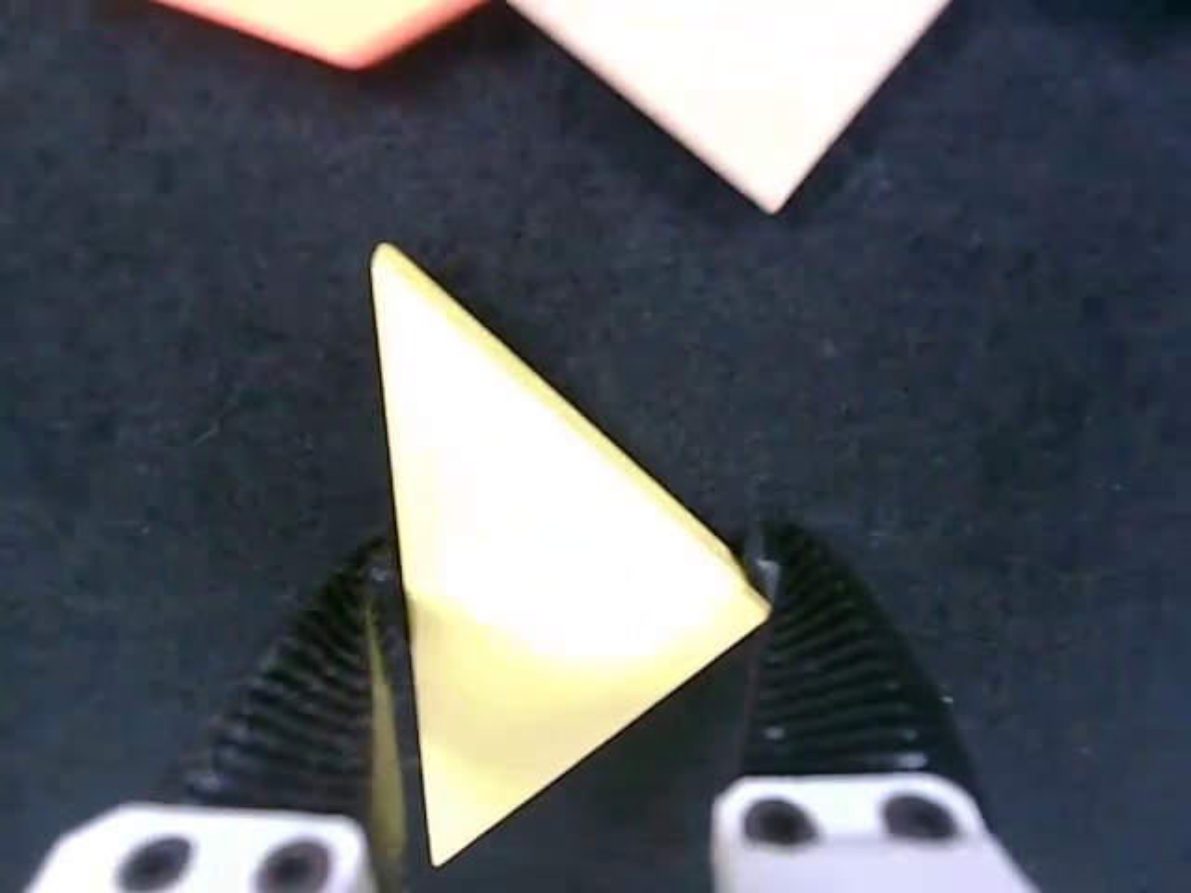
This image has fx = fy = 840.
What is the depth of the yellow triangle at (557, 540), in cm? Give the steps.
Real span ~ 4.0 cm
Edge pixels: (401, 556), (699, 526)
Apparent span = sqrt((699 - 401)**2 + (556 - 526)**2) = 300 px
Depth = focal length * real span / apparent span = 840 * 4.0 / 300 = 11.2 cm
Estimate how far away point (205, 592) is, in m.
0.123
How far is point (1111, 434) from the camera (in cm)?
11.1
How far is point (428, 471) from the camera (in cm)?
10.7
